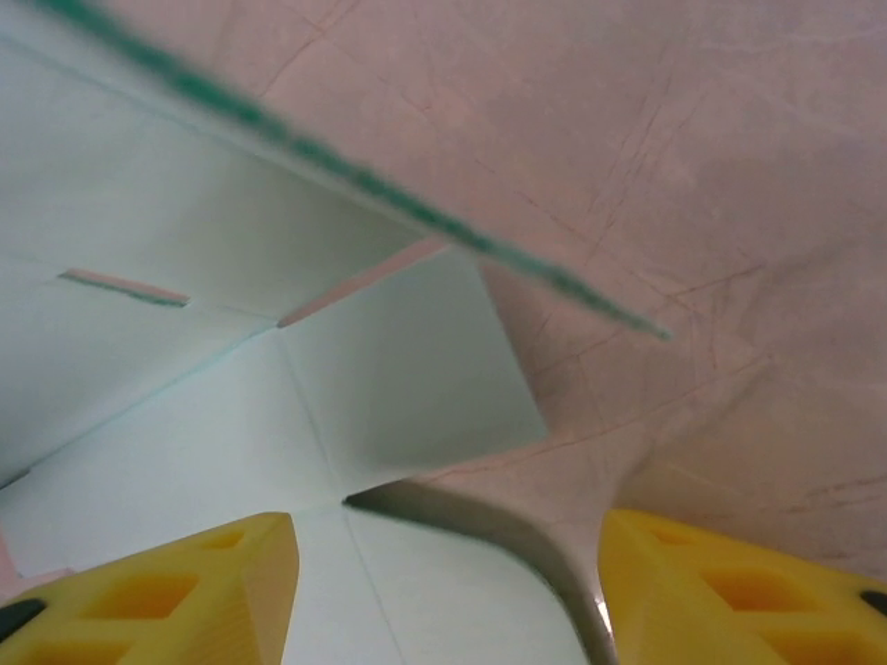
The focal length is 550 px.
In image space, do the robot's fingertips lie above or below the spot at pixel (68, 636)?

The robot's fingertips appear above the spot at pixel (68, 636) in the photo.

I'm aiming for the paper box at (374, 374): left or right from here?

The answer is left.

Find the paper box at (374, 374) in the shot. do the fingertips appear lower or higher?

The fingertips are lower in the shot.

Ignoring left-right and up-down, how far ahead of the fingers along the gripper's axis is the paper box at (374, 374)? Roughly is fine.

3 centimeters or so.

